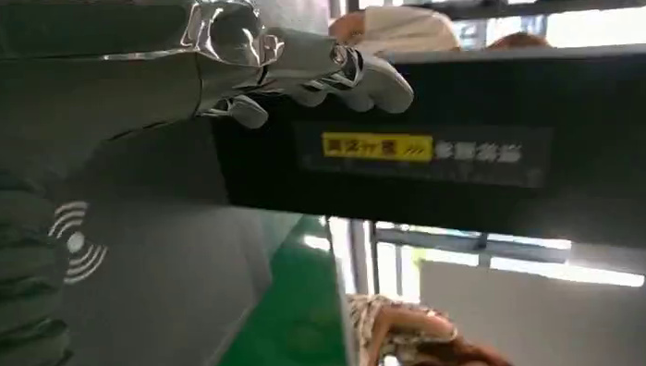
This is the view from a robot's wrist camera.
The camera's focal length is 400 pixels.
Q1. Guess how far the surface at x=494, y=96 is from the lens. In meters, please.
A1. approximately 0.282 m

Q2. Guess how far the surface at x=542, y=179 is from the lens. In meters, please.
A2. approximately 0.300 m

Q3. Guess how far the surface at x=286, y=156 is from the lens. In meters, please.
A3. approximately 0.378 m

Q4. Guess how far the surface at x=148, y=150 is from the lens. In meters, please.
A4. approximately 0.324 m

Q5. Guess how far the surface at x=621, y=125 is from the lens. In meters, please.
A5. approximately 0.262 m

